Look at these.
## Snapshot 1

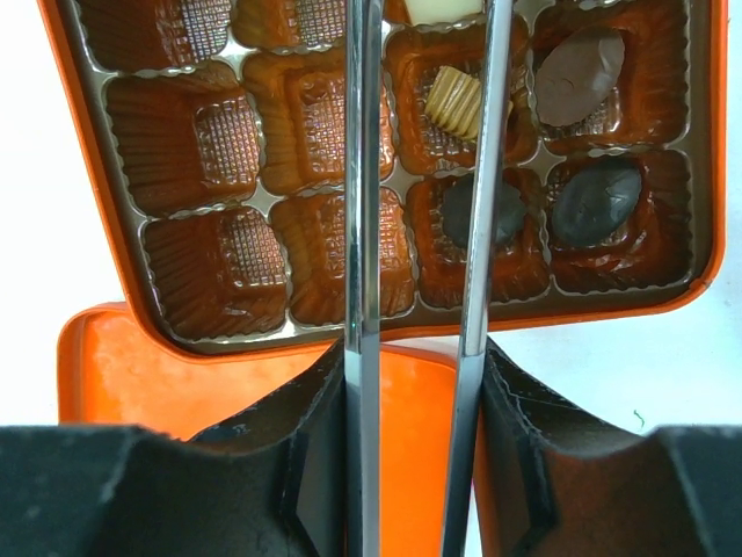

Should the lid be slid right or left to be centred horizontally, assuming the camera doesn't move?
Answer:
Right.
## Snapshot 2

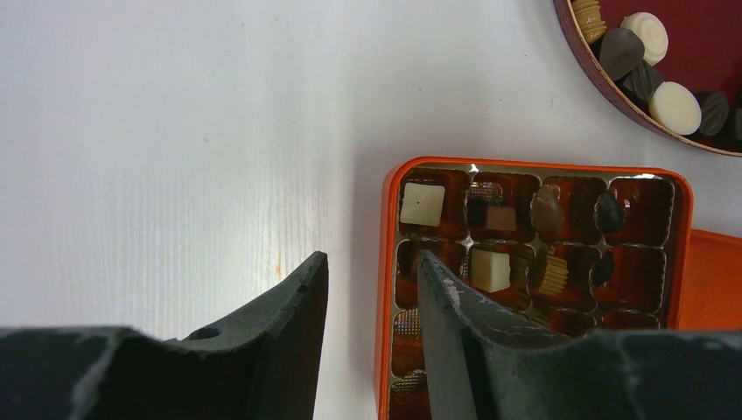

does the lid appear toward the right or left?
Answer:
Right.
